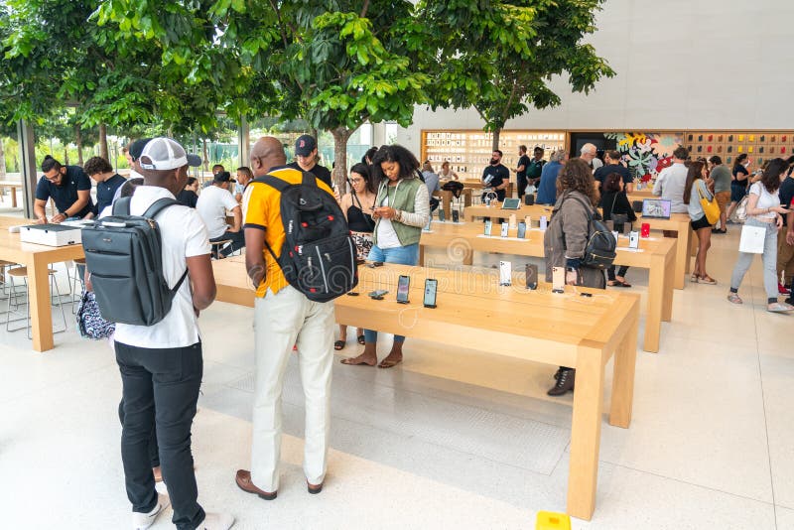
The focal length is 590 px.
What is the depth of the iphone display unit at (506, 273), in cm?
334.2
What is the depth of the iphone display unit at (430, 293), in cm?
289.8
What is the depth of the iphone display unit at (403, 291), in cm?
298.2
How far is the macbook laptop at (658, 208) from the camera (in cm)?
695.7
